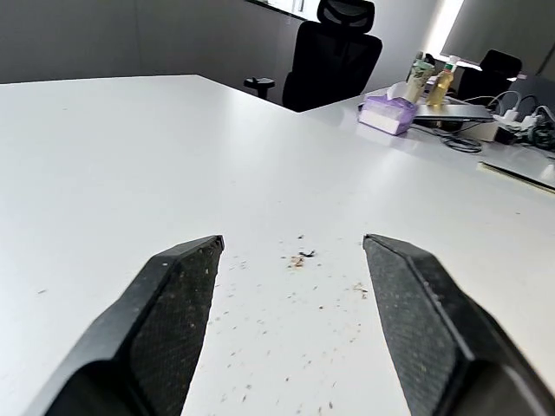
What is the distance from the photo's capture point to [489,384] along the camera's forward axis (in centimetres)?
4.6

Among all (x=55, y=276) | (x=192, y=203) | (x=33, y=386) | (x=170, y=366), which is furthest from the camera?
(x=192, y=203)

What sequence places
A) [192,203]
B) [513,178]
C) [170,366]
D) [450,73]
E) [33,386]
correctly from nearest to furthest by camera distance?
1. [170,366]
2. [33,386]
3. [192,203]
4. [513,178]
5. [450,73]

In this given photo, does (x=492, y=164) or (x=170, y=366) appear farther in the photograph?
(x=492, y=164)

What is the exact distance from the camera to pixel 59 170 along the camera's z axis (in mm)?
224

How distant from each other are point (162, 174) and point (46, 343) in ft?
0.56

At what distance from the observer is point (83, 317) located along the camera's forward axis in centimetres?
13.3

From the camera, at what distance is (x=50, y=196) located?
7.75 inches

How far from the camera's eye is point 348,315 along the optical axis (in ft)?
0.56

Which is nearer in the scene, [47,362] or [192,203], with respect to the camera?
[47,362]

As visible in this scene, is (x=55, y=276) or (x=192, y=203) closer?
(x=55, y=276)

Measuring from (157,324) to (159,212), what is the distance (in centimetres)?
17.2

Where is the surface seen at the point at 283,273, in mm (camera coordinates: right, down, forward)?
(-3, 35, 188)

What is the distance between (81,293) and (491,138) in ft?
3.24

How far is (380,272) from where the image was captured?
8.7 centimetres

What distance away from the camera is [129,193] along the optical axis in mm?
220

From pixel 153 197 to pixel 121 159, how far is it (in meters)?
0.07

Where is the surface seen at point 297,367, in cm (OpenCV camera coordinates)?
(0.6, 7.4, 13.7)

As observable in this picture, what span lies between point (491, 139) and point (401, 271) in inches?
36.86

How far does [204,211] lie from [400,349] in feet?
0.61

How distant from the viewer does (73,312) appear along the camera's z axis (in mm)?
134

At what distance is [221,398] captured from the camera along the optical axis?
11.9 cm

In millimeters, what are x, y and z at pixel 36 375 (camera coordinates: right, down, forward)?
(-105, 63, 109)
